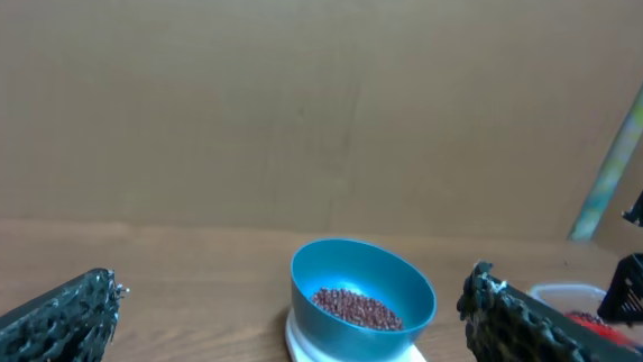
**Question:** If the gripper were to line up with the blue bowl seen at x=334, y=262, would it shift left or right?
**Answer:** right

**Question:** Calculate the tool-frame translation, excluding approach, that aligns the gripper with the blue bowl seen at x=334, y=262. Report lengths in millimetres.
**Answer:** right: 53 mm / down: 270 mm

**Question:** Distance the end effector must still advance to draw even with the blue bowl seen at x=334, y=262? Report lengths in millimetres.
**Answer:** roughly 314 mm

